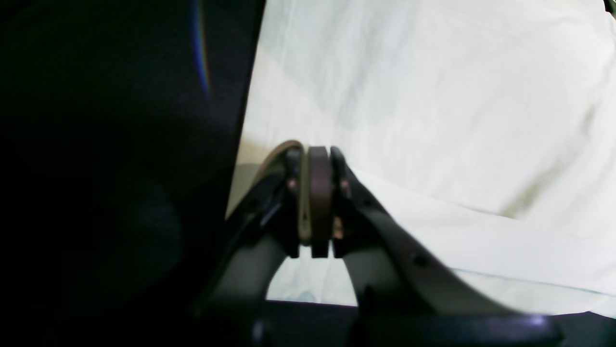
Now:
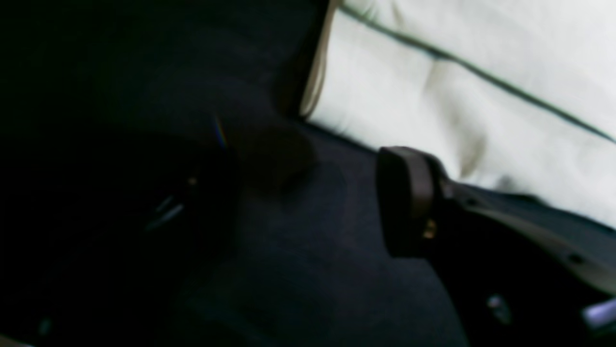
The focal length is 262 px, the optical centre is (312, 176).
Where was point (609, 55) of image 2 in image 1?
[515, 139]
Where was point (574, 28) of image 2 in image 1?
[477, 123]
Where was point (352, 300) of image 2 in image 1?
out of view
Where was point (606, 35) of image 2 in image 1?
[511, 121]
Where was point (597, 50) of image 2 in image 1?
[502, 138]
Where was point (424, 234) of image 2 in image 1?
on the gripper
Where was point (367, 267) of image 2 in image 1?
out of view
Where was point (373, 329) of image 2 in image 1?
out of view
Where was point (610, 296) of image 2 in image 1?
on the gripper
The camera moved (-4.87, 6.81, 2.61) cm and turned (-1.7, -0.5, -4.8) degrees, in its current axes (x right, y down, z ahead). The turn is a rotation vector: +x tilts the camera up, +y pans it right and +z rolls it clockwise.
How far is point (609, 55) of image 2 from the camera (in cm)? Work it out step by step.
Same point in image 1: (515, 139)
Lens distortion: too large to triangulate
Depth by eye: about 19.2 cm
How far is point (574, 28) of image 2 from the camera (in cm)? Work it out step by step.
Same point in image 1: (477, 123)
Lens distortion: too large to triangulate
Depth by eye: about 18.3 cm
